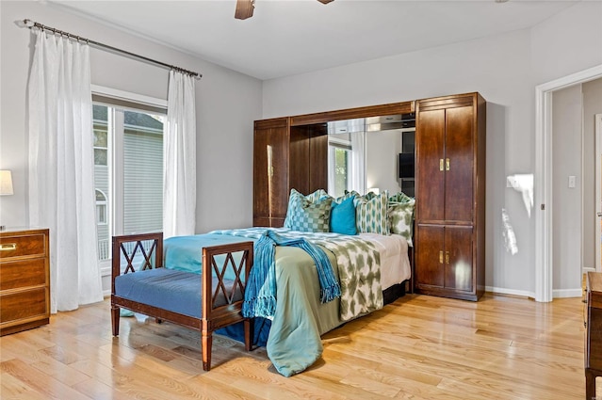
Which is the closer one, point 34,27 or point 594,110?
point 34,27

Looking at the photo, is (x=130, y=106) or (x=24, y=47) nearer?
(x=24, y=47)

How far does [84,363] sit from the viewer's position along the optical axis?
8.15 ft

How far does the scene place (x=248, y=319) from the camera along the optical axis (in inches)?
106

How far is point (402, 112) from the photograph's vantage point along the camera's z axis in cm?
444

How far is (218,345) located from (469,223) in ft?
8.69

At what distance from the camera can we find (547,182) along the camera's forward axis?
13.0 ft

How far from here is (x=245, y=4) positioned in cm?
269

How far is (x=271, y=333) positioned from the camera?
2511 mm

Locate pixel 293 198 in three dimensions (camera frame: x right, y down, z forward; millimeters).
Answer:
(-83, -21, 4469)

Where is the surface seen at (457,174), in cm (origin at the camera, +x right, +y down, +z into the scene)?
(157, -26, 406)

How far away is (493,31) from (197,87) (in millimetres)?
3382

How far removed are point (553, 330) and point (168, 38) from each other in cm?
453

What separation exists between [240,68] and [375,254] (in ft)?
10.6

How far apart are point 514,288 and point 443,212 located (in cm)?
110

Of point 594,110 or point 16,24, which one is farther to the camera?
point 594,110

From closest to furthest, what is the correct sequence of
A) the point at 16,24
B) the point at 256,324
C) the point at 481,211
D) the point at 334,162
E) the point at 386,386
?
1. the point at 386,386
2. the point at 256,324
3. the point at 16,24
4. the point at 481,211
5. the point at 334,162

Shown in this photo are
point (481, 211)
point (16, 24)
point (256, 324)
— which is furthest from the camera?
point (481, 211)

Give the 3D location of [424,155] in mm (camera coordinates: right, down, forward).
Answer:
(1309, -470, 4288)

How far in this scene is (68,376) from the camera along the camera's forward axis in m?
2.30

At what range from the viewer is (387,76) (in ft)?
16.2

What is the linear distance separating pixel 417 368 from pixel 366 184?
2.83m

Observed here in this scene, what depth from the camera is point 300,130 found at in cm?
542
